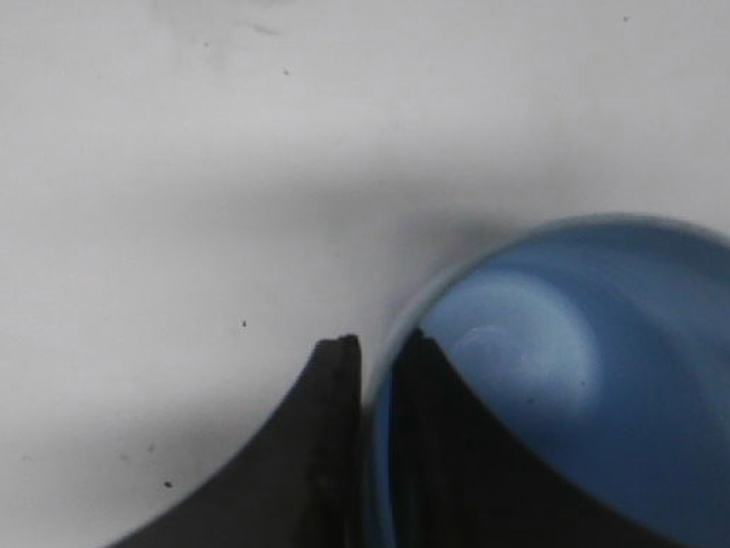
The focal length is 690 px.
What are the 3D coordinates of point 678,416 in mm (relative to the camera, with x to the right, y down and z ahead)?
(73, 33, 165)

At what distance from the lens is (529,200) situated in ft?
0.588

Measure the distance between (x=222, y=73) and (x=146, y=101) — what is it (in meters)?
0.020

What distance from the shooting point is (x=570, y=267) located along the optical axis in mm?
176

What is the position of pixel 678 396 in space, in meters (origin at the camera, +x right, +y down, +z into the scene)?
(0.073, 0.029, 0.166)

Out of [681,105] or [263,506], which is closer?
[263,506]

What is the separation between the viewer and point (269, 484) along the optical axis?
2.98 inches

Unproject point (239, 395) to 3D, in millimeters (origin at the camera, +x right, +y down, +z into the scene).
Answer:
(-31, 30, 176)

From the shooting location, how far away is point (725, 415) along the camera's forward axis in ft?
0.520

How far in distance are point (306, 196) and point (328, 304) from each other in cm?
2.8

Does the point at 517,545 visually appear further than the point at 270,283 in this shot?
No

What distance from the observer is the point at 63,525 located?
0.571 feet

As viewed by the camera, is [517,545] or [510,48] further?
[510,48]

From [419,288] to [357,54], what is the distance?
0.062 meters

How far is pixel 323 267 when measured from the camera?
0.578ft

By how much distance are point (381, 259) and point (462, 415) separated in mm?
87

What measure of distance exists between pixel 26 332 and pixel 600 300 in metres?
0.141

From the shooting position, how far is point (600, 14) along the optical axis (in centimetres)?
17.9

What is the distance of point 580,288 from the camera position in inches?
6.95

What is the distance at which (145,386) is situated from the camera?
17.4 centimetres

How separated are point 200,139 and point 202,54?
0.021 m
